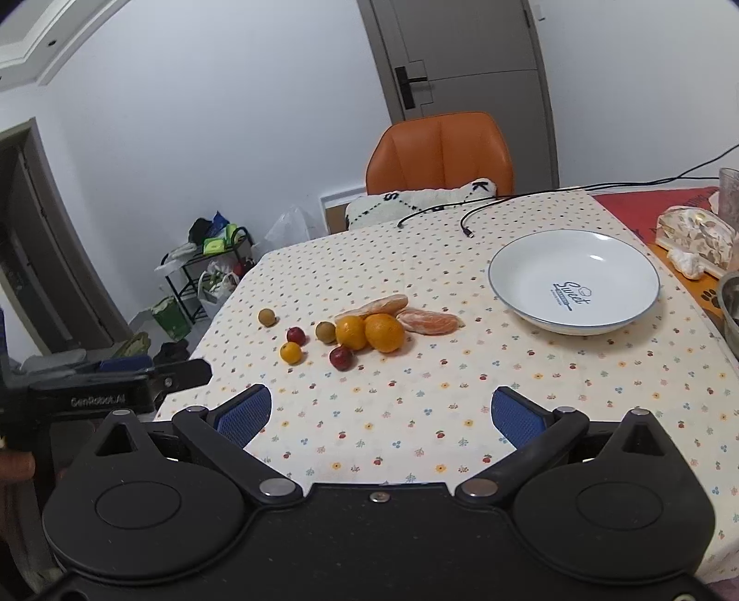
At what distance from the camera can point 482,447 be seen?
0.829 ft

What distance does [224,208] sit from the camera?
1928 millimetres

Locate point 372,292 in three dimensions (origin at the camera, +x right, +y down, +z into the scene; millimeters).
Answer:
(-11, -19, 486)

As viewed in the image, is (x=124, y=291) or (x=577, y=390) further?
(x=124, y=291)

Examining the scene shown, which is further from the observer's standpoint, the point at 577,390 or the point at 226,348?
the point at 226,348

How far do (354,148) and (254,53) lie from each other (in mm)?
806

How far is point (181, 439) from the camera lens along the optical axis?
74 mm

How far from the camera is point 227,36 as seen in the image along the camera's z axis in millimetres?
1326

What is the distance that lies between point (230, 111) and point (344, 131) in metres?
0.68

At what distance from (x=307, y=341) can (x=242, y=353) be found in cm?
10.0

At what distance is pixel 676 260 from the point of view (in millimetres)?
338

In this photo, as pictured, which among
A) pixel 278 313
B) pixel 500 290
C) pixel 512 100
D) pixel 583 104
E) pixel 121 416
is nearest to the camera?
pixel 121 416

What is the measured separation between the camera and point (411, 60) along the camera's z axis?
4.666 ft

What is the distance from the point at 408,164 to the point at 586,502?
1113 mm

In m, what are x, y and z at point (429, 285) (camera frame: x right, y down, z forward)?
(0.067, -0.028, 0.467)

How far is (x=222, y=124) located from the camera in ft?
5.35

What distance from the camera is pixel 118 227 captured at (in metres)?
1.99

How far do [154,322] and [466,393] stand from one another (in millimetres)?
2775

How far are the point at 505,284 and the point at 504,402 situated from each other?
29.2cm

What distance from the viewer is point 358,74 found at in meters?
1.49

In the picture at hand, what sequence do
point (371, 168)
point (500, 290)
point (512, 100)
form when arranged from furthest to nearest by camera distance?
point (512, 100), point (371, 168), point (500, 290)

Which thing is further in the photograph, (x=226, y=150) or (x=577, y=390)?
(x=226, y=150)

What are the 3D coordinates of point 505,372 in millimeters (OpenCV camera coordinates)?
(119, 63, 310)
